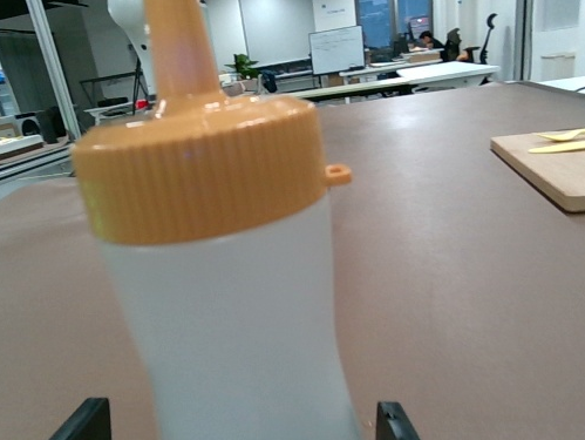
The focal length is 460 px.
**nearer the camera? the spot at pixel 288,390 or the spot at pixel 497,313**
The spot at pixel 288,390.

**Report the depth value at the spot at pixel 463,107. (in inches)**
48.0 inches.

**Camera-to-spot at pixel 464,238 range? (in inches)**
16.1 inches.

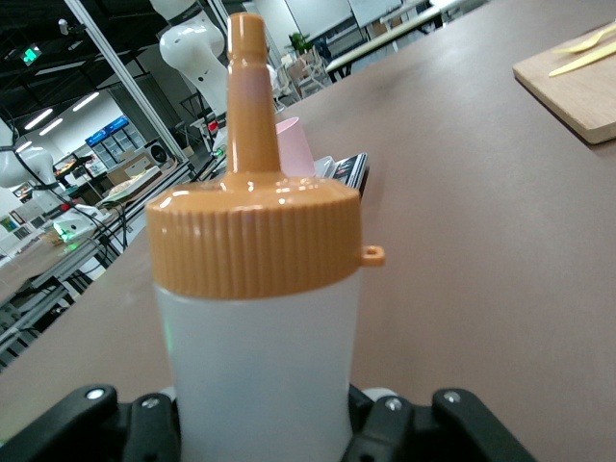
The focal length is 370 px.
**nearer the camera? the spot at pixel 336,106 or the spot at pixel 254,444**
The spot at pixel 254,444.

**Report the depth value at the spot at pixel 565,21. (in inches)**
28.4 inches.

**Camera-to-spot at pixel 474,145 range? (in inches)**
18.3 inches.

